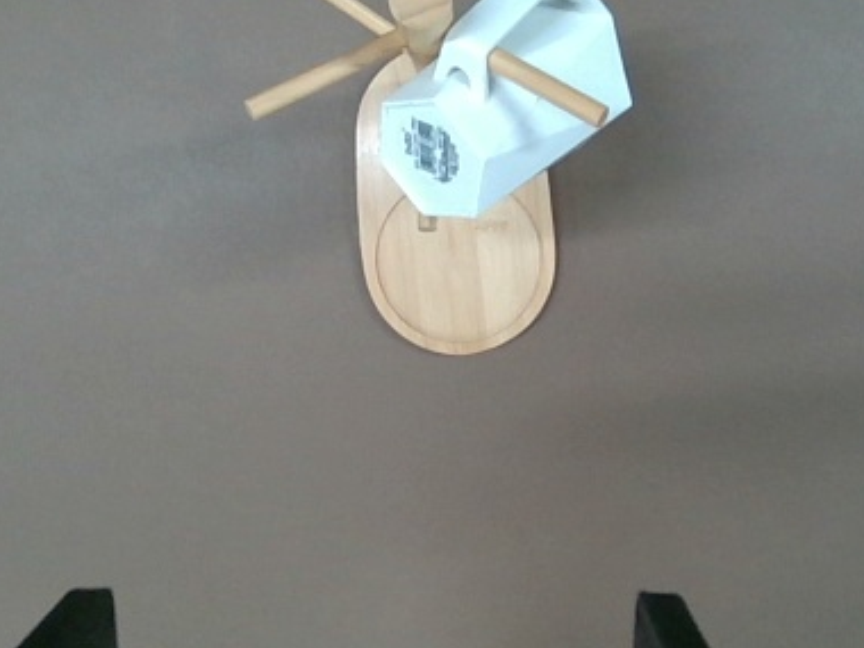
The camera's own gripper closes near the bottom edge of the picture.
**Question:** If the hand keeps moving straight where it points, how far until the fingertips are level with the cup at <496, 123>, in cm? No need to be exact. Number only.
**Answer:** 22

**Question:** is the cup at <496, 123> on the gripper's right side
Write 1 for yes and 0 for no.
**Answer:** 1

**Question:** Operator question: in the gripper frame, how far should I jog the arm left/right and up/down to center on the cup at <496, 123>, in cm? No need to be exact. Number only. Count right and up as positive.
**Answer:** [4, 12]

